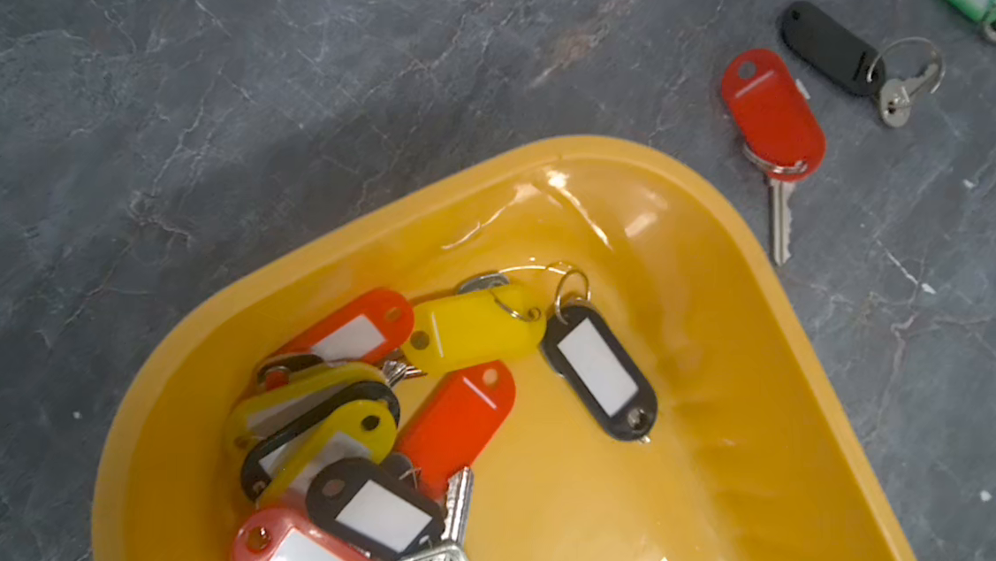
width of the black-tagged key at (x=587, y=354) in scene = 2.1 cm
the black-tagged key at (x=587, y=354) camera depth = 19.6 cm
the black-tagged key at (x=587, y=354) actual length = 4.9 cm
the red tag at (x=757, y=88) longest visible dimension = 4.8 cm
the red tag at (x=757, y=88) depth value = 21.9 cm
